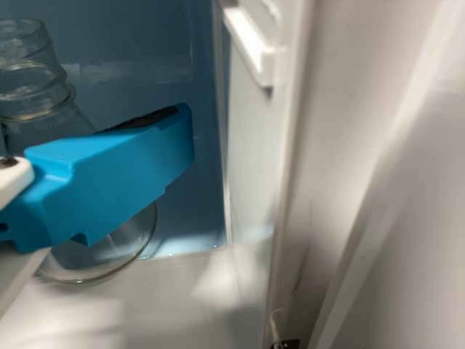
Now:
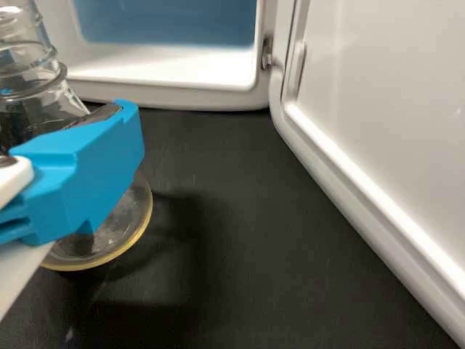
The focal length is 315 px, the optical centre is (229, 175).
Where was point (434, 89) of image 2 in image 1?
out of view
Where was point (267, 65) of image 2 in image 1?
out of view
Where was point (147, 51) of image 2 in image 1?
[30, 287]
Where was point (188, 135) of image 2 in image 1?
out of view
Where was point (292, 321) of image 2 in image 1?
out of view
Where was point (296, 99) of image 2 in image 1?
out of view
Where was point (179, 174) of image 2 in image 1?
out of view
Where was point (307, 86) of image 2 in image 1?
out of view
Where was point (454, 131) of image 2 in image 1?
out of view
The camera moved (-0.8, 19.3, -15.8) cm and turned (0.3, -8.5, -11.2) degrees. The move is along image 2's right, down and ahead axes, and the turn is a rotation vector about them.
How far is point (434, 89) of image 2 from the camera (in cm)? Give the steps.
In image 1: out of view, so can't triangulate
Depth by eye ≈ 14.8 cm
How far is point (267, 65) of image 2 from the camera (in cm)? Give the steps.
In image 1: out of view, so can't triangulate
Depth by eye ≈ 29.0 cm
